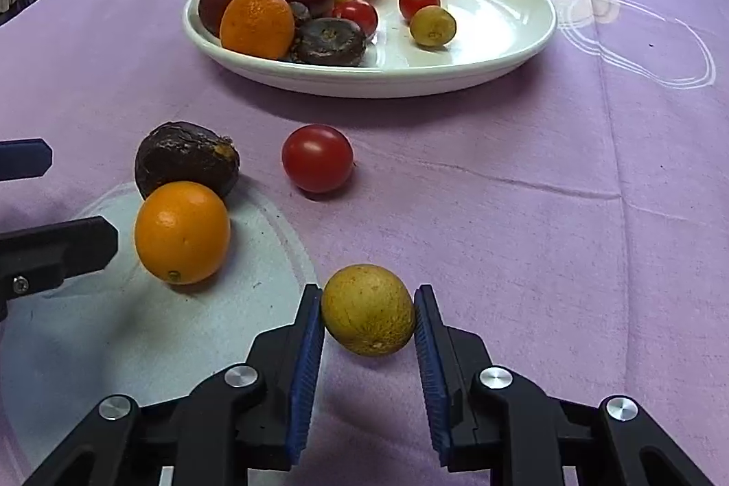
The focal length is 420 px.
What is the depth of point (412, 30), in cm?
24.8
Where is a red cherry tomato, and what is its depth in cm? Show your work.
Pixel: (316, 152)
Edge pixels: (281, 158), (353, 158)
Size in pixels = 353 - 281 = 72 px
Real size ≈ 3.0 cm
Depth = focal length * real size / size in pixels = 420 * 3.0 / 72 = 17.5 cm
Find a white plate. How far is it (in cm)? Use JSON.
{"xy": [506, 19], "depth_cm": 27.8}
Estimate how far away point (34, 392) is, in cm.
11.3
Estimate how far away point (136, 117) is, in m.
0.22
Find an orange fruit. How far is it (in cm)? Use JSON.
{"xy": [182, 226], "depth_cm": 13.4}
